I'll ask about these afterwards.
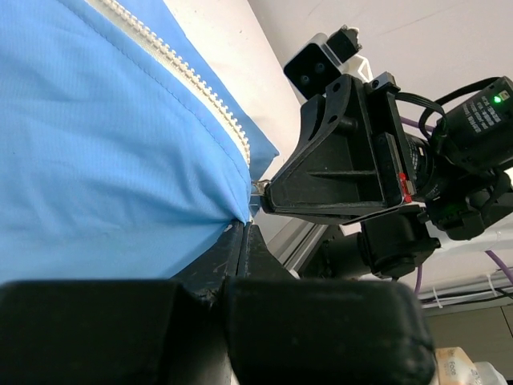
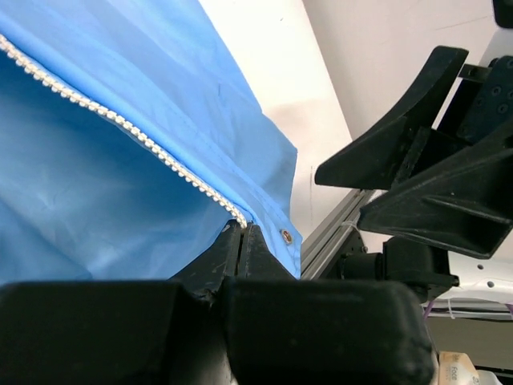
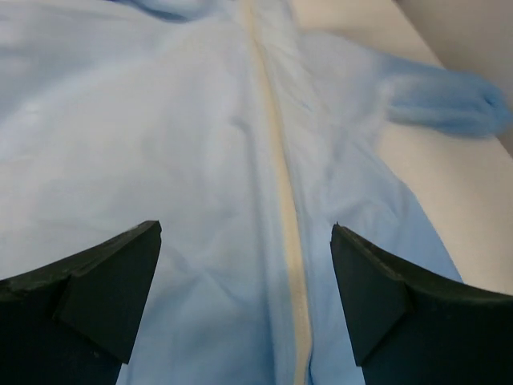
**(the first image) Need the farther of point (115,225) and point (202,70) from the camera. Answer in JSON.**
{"result": "point (202,70)"}

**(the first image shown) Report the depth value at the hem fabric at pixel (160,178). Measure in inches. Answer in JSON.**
{"result_in": 5.9}

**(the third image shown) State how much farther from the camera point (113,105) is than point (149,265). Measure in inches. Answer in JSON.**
{"result_in": 6.2}

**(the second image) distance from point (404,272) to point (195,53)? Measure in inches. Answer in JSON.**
{"result_in": 14.2}

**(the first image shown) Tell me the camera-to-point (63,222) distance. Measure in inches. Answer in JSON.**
{"result_in": 6.2}

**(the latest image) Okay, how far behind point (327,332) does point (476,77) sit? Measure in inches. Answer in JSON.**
{"result_in": 11.3}

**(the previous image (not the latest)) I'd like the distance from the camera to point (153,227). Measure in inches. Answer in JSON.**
{"result_in": 9.1}

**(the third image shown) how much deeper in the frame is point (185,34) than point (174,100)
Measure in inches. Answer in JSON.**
{"result_in": 2.2}

